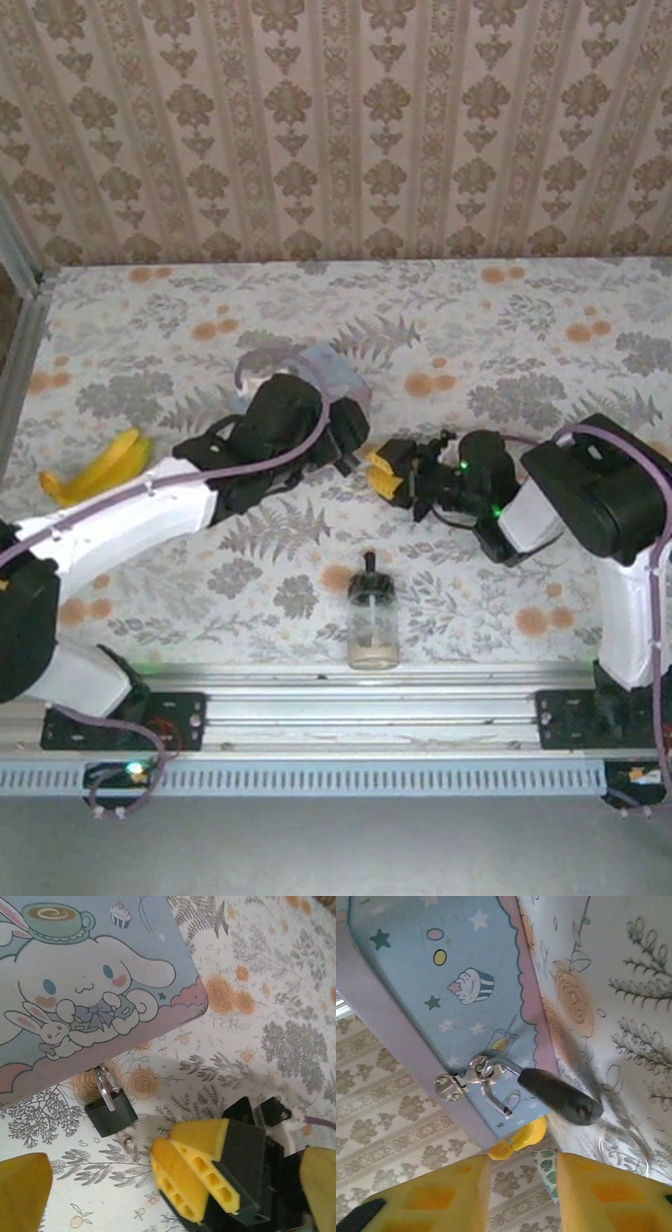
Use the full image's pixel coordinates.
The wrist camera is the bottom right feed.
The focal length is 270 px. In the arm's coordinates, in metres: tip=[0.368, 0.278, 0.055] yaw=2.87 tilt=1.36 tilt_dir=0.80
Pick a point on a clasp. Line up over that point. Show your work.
Clasp: pixel (458, 1081)
Going straight down, the gripper lands at: (632, 1115)
Offset right in the image ≈ -0.042 m
Offset up in the image ≈ -0.049 m, ignoring height (the point only appears above the landing spot because of the viewpoint)
Image right, in the arm's axes = (cos(yaw), sin(yaw)) = (cos(2.87), sin(2.87)) = (-0.963, 0.268)
Image up, in the arm's axes = (-sin(yaw), cos(yaw)) = (-0.268, -0.963)
Move = offset right * image right + offset up * image up = -0.042 * (-0.963, 0.268) + (-0.049) * (-0.268, -0.963) = (0.054, 0.036) m
New position = tip + move = (0.368, 0.278) + (0.054, 0.036) = (0.422, 0.314) m
Length of the move = sqrt(0.054^2 + 0.036^2) = 0.065 m
Lined up before moving (within 0.02 m)? 0.065 >= 0.02, so no
